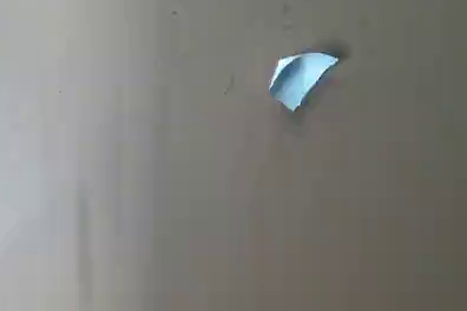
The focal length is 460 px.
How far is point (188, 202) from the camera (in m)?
0.545
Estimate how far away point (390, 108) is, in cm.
49.4
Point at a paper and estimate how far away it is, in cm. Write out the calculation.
Location: (296, 74)
Edges: (276, 98), (314, 53)
Apparent size = √((314 - 276)² + (98 - 53)²) = 59 px
Real size ≈ 6.0 cm
Distance = focal length · real size / apparent size = 460 · 6.0 / 59 = 46.8 cm
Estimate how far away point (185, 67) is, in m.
0.506
